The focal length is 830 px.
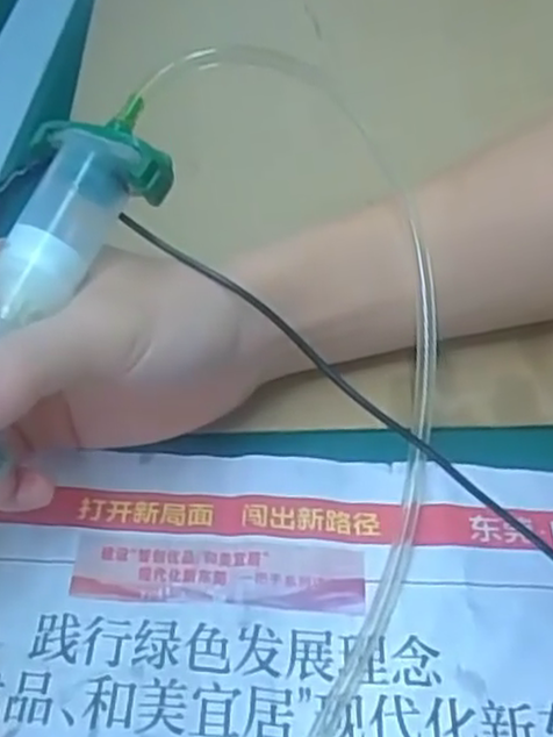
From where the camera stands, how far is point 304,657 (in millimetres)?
267

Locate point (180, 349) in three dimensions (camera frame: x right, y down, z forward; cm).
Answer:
(-3.0, -0.6, 26.1)

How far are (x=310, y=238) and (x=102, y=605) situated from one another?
0.152 meters

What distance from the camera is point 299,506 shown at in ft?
0.986

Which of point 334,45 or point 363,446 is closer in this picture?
point 363,446

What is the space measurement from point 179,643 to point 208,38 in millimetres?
738

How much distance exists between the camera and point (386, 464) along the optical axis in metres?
0.312

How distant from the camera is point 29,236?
0.246m

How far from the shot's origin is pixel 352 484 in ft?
1.025

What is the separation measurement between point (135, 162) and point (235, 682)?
16.3cm

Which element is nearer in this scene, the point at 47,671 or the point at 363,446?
the point at 47,671

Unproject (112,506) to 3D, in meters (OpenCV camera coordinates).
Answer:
(-0.060, 0.050, 0.301)

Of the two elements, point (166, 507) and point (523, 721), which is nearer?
point (523, 721)

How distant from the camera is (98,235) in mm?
282

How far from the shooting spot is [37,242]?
0.804 ft

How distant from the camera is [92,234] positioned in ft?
0.921

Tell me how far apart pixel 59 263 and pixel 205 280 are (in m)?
0.052

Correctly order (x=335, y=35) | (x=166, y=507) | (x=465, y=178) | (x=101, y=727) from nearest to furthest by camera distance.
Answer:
(x=101, y=727) < (x=166, y=507) < (x=465, y=178) < (x=335, y=35)

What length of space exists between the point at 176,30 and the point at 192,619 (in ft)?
2.359

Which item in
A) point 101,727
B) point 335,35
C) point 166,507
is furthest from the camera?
point 335,35

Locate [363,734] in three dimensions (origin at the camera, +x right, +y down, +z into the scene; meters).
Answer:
(0.026, 0.109, 0.252)

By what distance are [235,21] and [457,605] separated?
70.9cm

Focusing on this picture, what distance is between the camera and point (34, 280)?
244 millimetres
